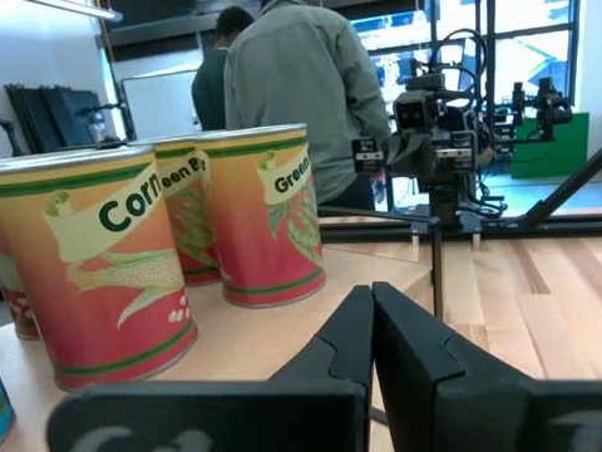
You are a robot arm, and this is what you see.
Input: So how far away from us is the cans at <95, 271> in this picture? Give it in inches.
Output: 6.9
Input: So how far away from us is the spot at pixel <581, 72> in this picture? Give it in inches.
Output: 153.5
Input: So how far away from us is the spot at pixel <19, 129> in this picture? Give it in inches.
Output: 156.3
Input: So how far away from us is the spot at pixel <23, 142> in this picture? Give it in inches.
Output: 156.8
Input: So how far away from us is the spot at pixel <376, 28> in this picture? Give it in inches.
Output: 174.5
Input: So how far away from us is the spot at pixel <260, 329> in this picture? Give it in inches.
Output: 8.5
